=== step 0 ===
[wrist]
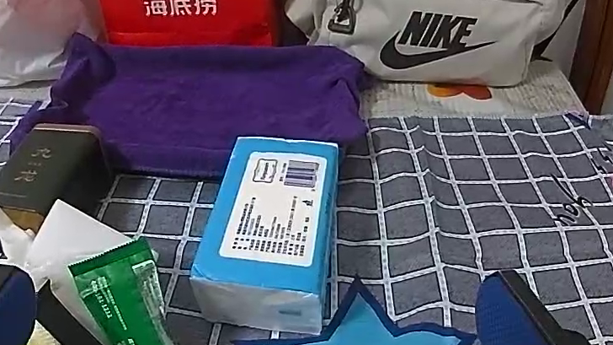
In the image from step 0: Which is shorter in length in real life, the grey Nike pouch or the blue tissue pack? The blue tissue pack
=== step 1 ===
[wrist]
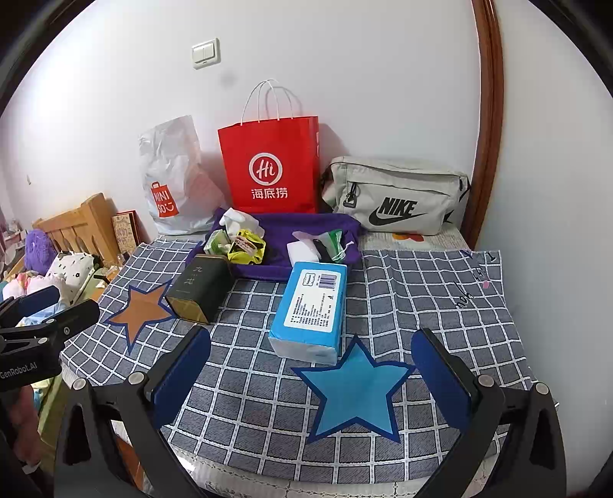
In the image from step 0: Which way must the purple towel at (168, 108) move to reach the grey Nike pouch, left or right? Right
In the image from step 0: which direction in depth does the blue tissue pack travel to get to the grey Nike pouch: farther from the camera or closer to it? Farther
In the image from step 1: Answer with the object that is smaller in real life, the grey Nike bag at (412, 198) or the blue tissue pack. The blue tissue pack
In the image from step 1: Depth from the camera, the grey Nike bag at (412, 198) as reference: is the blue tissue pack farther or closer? Closer
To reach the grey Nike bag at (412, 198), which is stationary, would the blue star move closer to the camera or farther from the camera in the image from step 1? Farther
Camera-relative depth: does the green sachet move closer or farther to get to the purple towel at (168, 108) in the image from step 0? Farther
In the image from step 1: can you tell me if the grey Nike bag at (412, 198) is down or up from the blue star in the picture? Up
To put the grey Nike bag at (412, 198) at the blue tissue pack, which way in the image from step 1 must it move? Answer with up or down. Down
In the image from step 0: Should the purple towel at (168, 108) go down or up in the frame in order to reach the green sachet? Down
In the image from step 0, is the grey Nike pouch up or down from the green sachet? Up
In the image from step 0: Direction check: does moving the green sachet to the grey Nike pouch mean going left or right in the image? Right
